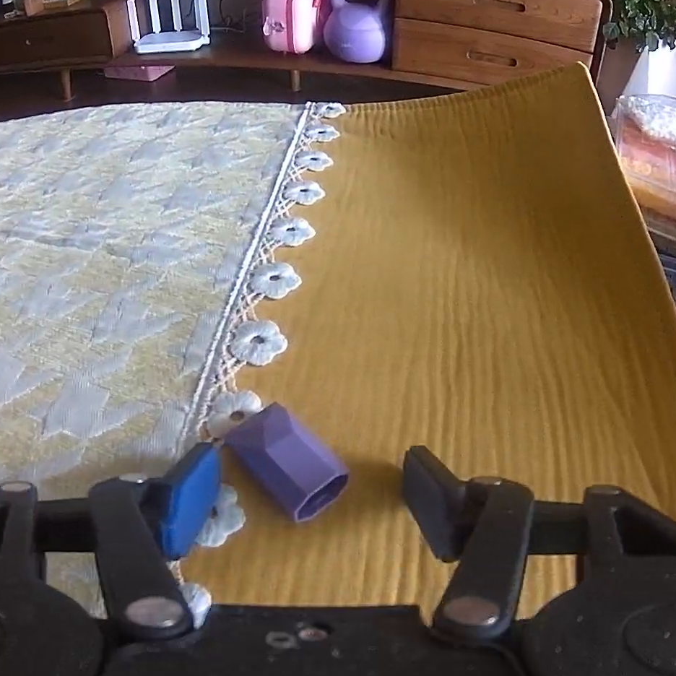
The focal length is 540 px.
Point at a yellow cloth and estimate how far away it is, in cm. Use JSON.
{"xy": [484, 310], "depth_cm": 21.1}
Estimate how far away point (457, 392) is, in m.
0.184
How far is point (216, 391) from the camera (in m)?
0.185
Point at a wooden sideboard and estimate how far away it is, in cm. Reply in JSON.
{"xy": [472, 23], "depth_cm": 109.0}
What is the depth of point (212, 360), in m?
0.195
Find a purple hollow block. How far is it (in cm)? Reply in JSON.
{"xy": [300, 472], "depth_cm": 14.8}
